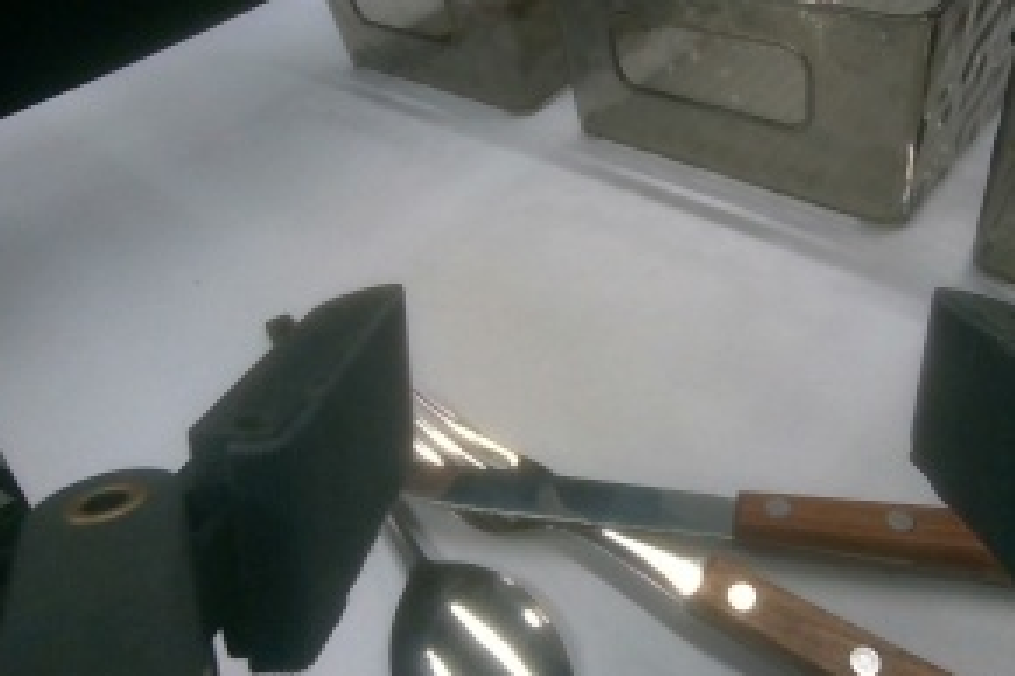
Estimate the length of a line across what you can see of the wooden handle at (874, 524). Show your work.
Physical size ≈ 1.3 cm
Edge pixels: (870, 559), (878, 501)
Size in the image = √((878 − 870)² + (559 − 501)²) = 59 px
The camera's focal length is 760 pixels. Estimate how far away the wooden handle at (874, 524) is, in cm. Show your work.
Depth = focal length × physical size ÷ size in the image = 760 × 1.3 ÷ 59 = 16.7 cm
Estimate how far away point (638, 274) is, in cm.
26.6
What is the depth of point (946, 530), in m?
0.17
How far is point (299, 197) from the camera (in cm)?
34.1
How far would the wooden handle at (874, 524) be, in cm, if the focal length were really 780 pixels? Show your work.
Depth = focal length × physical size ÷ size in the image = 780 × 1.3 ÷ 59 = 17.2 cm
